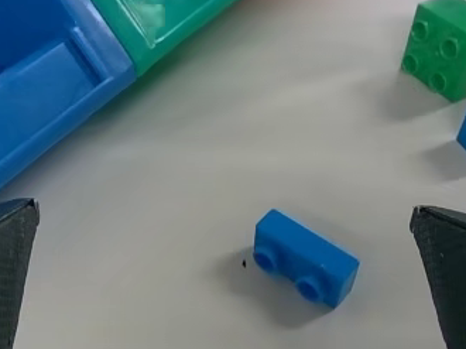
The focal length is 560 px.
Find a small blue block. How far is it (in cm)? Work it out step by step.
Pixel: (290, 249)
Opposite edges: (255, 232), (349, 289)
Size in pixels = sqrt((349 - 255)**2 + (289 - 232)**2) = 110 px
Actual size ~ 3.3 cm
Depth = focal length * actual size / size in pixels = 560 * 3.3 / 110 = 16.8 cm
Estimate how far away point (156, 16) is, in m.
0.230
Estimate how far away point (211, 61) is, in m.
0.267
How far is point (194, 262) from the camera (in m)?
0.184
